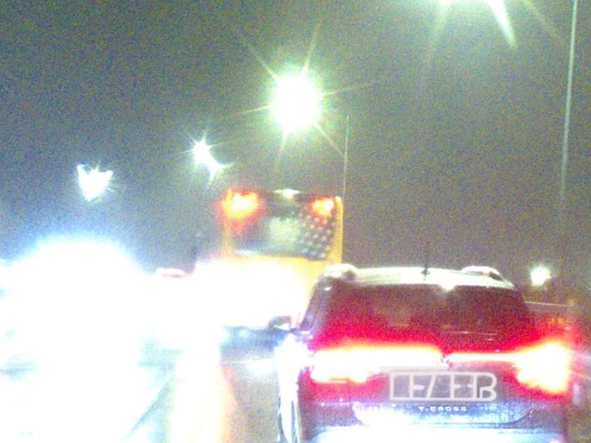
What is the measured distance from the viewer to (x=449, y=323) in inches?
226

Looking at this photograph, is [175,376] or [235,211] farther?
[235,211]

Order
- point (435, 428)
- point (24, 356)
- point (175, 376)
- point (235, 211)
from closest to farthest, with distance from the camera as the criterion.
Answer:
point (435, 428), point (175, 376), point (24, 356), point (235, 211)

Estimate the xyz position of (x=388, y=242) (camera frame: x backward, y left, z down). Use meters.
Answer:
(-5.83, -0.52, 0.11)

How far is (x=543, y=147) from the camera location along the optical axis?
5900 millimetres

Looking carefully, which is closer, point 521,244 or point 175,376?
point 521,244

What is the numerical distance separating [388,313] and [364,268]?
0.36m

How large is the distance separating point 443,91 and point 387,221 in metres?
0.75

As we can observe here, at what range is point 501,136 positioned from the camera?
5.72m

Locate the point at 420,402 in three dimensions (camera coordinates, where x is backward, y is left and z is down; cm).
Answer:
(-564, -68, 94)

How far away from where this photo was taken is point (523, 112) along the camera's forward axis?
571 cm

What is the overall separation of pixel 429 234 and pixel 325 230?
50.6 ft

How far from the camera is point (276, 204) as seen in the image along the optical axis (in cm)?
2112

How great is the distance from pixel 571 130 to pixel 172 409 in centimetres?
1381

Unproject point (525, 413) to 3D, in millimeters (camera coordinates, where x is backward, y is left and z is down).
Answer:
(-5715, -1275, 1015)

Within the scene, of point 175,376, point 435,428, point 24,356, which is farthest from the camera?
point 24,356

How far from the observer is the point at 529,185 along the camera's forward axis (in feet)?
19.1

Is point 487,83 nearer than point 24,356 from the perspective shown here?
Yes

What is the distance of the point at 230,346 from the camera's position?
20.9 meters

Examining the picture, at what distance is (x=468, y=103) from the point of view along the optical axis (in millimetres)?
5760

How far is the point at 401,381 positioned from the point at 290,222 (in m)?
15.4

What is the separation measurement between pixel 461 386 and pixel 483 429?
256 mm

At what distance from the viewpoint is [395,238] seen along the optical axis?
5.83 meters
